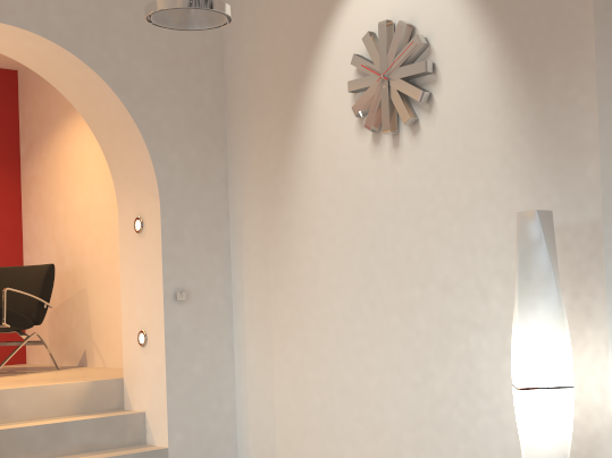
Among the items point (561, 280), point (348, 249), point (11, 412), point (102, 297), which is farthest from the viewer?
point (102, 297)

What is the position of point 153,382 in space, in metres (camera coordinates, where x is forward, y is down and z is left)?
(6.16, 0.93, 0.92)

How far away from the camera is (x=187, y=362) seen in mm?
6156

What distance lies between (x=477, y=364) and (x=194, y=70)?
2.71 metres

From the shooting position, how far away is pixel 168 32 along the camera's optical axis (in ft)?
20.5

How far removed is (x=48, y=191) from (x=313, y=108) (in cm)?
337

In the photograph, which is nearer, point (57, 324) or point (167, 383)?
point (167, 383)

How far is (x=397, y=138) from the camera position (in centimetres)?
528

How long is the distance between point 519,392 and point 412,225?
4.62 ft

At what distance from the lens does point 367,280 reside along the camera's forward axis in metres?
5.44

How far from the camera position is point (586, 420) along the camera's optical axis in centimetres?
434

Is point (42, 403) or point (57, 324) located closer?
point (42, 403)

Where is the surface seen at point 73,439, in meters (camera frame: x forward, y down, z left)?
(5.91, 1.22, 1.35)

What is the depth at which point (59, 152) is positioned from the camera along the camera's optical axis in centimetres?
824

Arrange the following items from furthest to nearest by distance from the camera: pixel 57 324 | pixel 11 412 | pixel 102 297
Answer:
pixel 57 324 > pixel 102 297 > pixel 11 412

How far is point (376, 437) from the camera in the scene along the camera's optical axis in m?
5.37

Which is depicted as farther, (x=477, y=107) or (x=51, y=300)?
(x=51, y=300)

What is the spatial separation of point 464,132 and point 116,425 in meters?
2.79

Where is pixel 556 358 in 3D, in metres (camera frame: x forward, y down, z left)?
(3.99, 0.52, -1.01)

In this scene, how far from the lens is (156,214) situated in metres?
6.16

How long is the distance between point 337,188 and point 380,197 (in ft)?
1.16

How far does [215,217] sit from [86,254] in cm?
189

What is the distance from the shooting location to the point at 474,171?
4.87 metres
